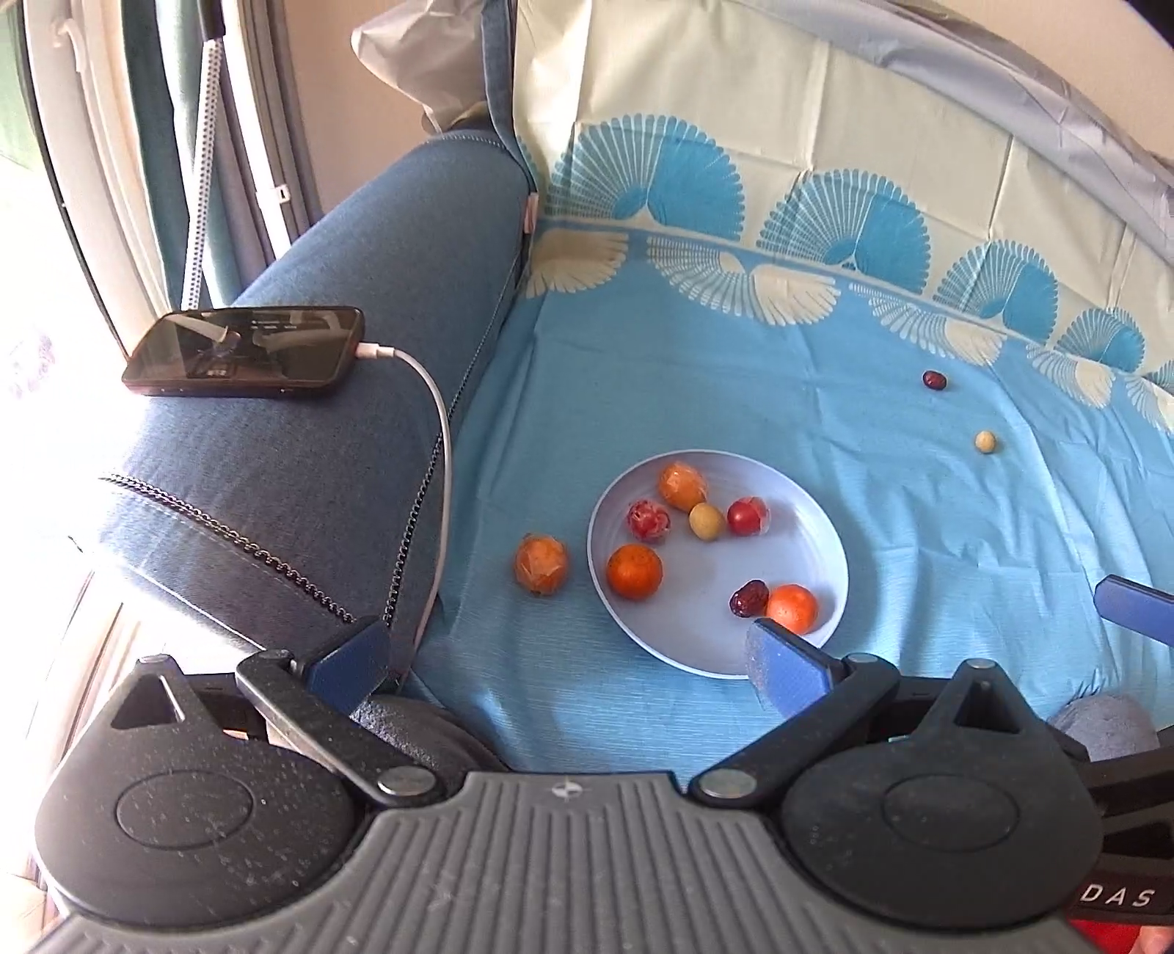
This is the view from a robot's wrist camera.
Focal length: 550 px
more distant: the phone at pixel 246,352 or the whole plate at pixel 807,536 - The whole plate.
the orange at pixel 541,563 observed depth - 0.360 m.
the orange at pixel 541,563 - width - 0.037 m.
